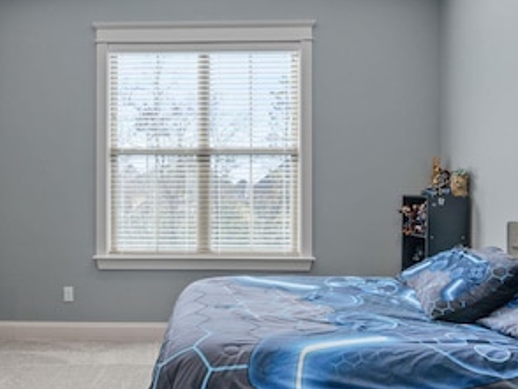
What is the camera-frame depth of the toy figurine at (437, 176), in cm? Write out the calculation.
Opposite edges: (438, 157), (438, 192)
Actual size parallel to the image plane ≈ 24.6 cm
Size in pixels = 192 - 157 = 35 px
Focal length ≈ 510 px
Distance from the camera = focal length · actual size / size in pixels = 510 · 24.6 / 35 = 358.5 cm
